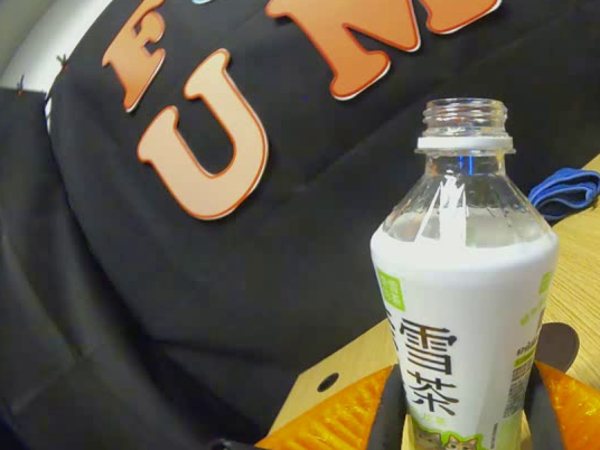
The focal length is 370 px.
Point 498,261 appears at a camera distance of 7cm.
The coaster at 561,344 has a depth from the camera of 20cm.
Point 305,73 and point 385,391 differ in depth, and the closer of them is point 385,391.
